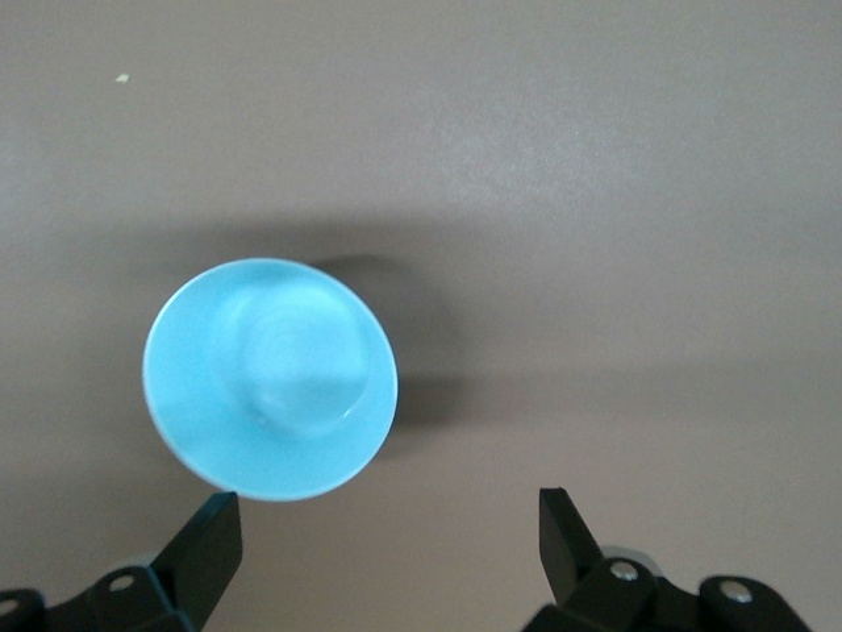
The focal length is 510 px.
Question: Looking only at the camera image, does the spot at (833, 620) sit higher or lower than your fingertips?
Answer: In the camera image, the spot at (833, 620) appears lower than the fingertips.

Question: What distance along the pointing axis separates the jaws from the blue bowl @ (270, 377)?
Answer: Still 128 millimetres.

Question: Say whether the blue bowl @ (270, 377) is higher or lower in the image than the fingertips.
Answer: In the image, the blue bowl @ (270, 377) appears higher than the fingertips.

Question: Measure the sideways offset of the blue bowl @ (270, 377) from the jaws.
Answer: It's 75 millimetres left.

